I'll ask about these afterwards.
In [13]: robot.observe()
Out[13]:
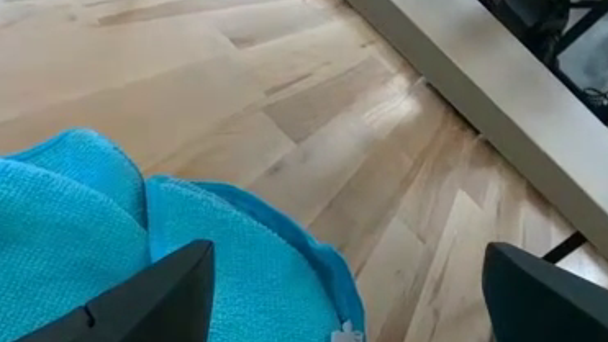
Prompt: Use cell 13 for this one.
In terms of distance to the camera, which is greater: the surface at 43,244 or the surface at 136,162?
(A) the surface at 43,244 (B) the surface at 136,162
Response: B

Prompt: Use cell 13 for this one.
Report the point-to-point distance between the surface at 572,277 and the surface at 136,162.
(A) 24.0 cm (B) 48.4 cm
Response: A

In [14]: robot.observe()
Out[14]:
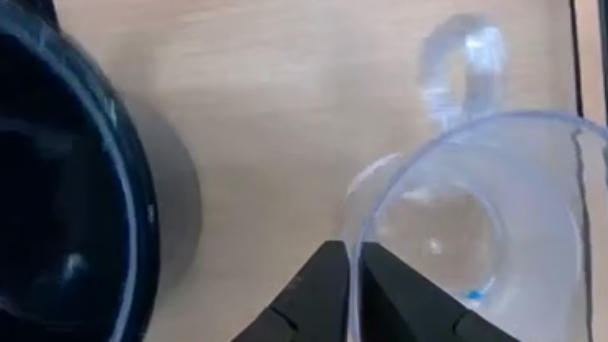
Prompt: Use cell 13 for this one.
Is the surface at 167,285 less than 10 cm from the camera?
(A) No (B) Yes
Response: B

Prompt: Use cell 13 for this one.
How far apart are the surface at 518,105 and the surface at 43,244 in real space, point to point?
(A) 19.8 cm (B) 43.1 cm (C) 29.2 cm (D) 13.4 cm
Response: A

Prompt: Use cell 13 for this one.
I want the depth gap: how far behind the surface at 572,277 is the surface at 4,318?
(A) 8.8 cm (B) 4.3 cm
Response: A

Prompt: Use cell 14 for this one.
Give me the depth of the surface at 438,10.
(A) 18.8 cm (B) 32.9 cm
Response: A

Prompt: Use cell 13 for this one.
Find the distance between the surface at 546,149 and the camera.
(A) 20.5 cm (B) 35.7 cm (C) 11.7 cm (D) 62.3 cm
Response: A

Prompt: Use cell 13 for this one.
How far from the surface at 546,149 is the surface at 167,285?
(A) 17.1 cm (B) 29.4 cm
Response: A

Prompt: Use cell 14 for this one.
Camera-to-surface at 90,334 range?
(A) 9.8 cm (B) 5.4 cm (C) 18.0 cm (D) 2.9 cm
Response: C

